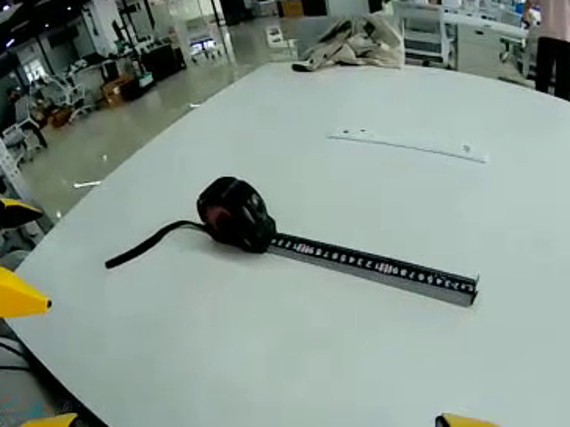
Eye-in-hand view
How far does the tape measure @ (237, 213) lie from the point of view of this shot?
372 mm.
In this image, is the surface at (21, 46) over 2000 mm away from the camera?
Yes.
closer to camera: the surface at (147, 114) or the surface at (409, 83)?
The surface at (409, 83).
